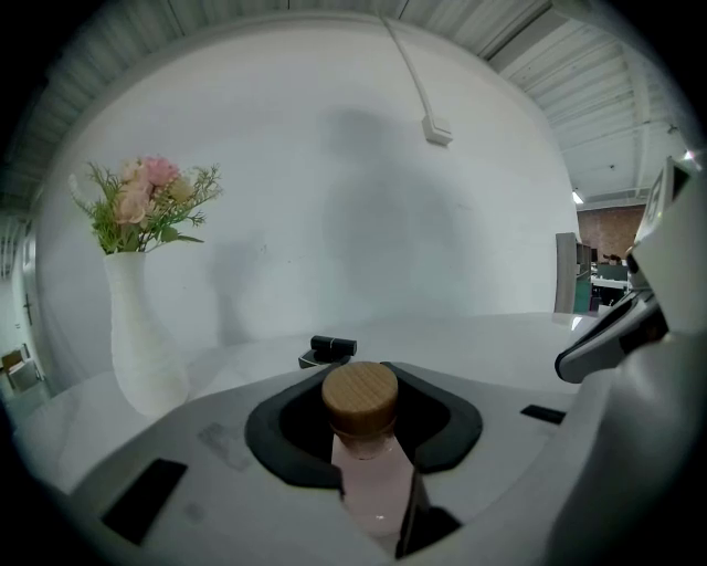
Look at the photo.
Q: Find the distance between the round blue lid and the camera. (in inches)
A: no round blue lid in this image
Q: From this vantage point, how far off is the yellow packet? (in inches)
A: not visible
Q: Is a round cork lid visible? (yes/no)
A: yes
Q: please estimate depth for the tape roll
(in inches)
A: no tape roll in this image
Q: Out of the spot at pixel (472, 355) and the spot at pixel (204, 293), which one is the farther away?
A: spot at pixel (204, 293)
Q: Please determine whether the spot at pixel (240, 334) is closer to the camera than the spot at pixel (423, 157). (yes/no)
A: yes
